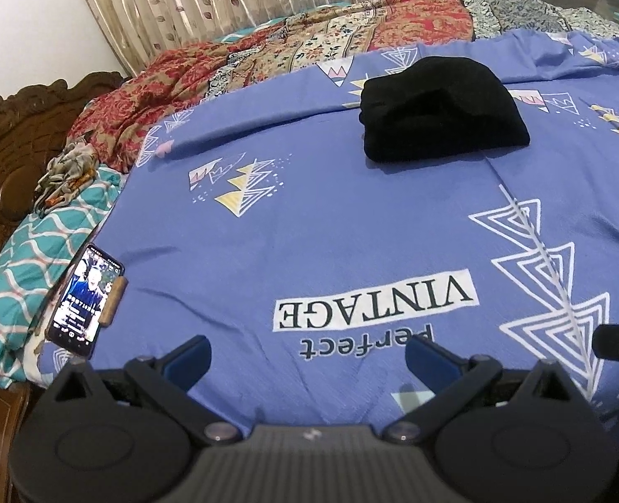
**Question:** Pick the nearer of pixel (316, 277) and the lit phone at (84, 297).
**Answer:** Closer: pixel (316, 277)

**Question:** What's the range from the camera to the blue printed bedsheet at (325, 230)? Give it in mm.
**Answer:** It's about 335 millimeters away.

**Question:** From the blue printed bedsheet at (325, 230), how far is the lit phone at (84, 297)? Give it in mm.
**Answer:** About 362 millimeters apart.

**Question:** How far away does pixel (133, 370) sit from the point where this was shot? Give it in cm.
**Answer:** The depth is 8.1 centimeters.

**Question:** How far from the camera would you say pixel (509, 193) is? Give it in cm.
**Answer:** Looks like 26.8 centimeters.

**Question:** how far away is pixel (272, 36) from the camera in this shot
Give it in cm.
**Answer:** 96.8 centimeters or so.

